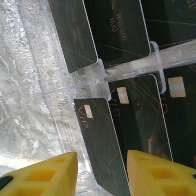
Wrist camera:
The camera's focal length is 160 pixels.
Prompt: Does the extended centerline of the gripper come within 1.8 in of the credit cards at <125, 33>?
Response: No

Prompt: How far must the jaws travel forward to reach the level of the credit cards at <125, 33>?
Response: 2.4 cm

